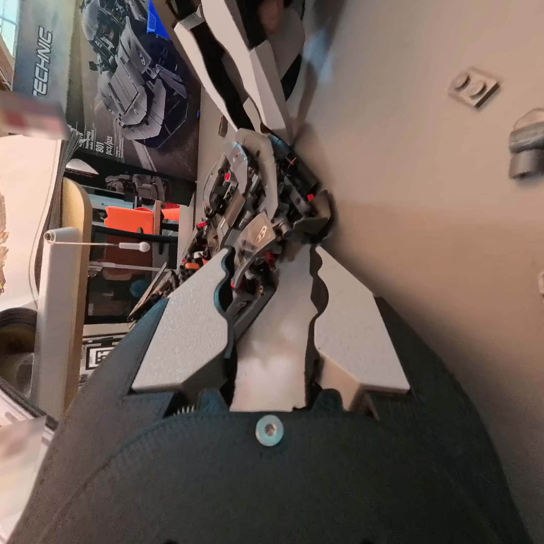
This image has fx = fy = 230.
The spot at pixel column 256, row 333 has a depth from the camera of 8.8 in.
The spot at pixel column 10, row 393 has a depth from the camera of 6.7 in.
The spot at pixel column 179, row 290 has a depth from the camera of 3.8 in.
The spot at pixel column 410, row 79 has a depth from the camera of 4.3 in.
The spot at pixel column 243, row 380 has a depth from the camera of 9.5 in.
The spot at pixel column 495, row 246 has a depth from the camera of 3.2 in.
